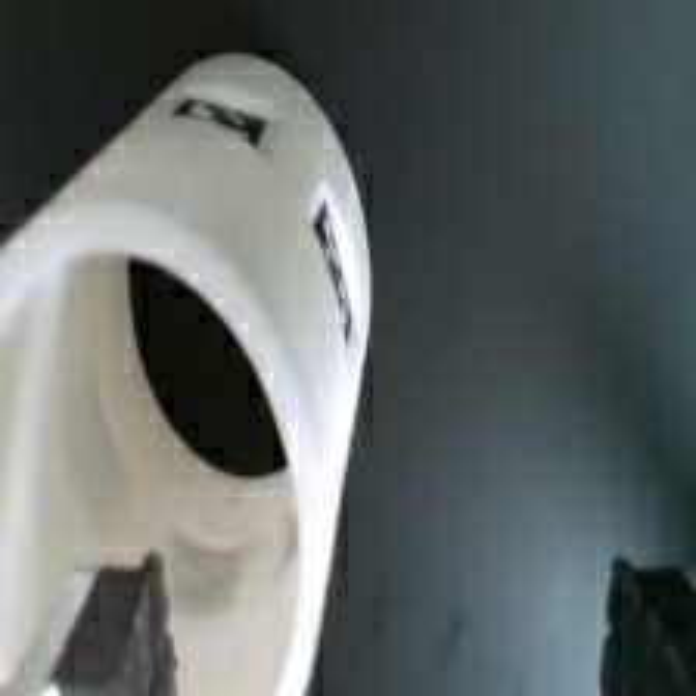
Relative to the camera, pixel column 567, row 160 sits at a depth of 6.7 inches.
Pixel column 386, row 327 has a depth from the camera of 7.0 inches.
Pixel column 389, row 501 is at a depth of 7.4 inches.
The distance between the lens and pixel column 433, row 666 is 7.8 inches.
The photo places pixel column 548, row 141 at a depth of 6.6 inches.
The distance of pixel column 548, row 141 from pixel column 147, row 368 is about 5.8 inches.
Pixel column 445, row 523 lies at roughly 7.4 inches from the camera.
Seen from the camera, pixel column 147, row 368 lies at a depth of 7.0 inches.
